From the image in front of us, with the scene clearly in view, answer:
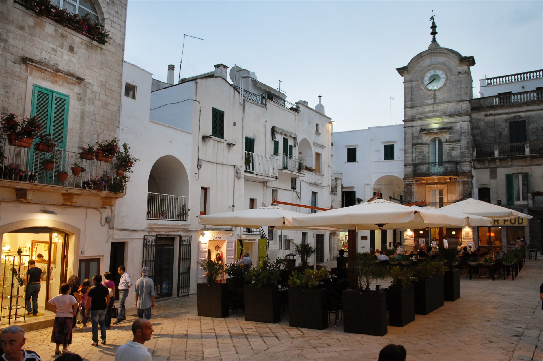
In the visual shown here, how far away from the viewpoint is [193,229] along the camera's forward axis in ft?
55.0

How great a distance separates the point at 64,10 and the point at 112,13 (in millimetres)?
1893

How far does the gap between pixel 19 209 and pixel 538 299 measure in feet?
45.0

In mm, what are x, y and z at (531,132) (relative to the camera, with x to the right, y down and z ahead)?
(18429, -3404, 30438)

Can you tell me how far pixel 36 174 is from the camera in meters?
10.7

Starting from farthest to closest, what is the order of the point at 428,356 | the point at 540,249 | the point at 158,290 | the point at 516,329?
the point at 540,249 > the point at 158,290 > the point at 516,329 > the point at 428,356

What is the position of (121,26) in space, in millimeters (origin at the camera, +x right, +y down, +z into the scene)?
(-4720, -4839, 13500)

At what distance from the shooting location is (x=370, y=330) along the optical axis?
27.0ft

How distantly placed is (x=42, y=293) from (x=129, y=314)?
2371 millimetres

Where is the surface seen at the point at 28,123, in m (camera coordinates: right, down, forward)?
(-5.57, -1.32, 9.87)

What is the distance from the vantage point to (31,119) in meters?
9.89

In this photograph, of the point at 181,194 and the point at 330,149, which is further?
the point at 330,149

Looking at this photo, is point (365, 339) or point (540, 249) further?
point (540, 249)

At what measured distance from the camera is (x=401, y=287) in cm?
890

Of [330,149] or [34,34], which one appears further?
[330,149]

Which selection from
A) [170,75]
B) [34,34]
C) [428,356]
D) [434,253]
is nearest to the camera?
[428,356]

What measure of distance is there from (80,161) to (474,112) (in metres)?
29.3

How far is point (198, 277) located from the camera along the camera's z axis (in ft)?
55.6

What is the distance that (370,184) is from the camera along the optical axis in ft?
110

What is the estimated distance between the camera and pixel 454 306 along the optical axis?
11266 millimetres

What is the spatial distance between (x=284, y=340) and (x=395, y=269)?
273cm

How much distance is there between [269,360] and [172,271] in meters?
9.58

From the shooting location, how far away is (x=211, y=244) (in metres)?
18.4
